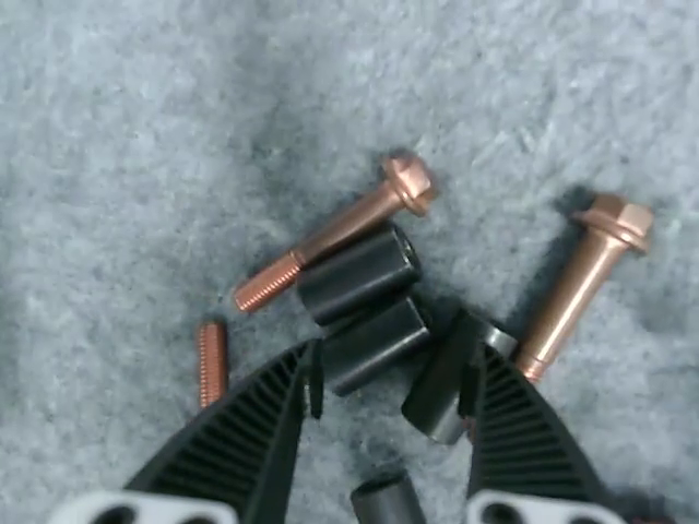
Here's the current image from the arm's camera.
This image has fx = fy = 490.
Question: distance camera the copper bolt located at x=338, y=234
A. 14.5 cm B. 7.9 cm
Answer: A. 14.5 cm

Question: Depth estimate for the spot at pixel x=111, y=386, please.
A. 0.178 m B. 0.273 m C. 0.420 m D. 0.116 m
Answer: A. 0.178 m

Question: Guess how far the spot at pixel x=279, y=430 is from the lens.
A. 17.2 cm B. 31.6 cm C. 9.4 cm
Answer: C. 9.4 cm

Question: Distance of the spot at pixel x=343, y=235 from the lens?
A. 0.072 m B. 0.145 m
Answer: B. 0.145 m

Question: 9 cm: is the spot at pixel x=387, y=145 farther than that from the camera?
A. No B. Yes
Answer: B. Yes

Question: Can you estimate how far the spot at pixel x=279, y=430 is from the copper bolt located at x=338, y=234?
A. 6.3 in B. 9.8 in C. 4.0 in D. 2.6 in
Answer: D. 2.6 in

